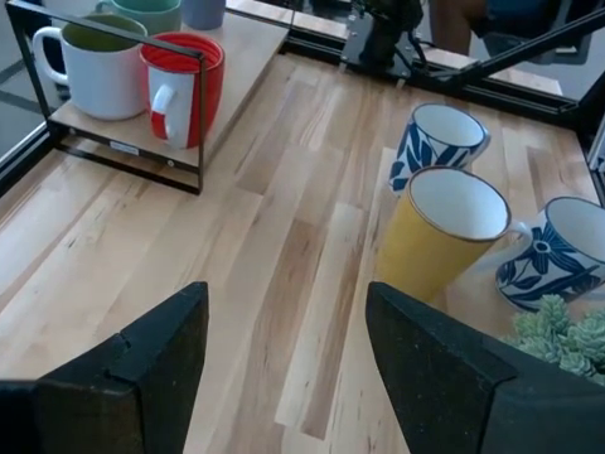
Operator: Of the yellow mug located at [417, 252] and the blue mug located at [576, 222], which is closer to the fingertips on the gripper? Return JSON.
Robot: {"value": "yellow mug"}
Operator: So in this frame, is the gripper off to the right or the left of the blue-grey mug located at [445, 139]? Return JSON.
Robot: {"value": "left"}
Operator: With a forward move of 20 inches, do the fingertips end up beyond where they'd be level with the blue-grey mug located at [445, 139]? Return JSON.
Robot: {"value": true}
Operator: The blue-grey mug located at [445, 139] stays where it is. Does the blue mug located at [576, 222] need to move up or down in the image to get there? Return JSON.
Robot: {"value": "up"}
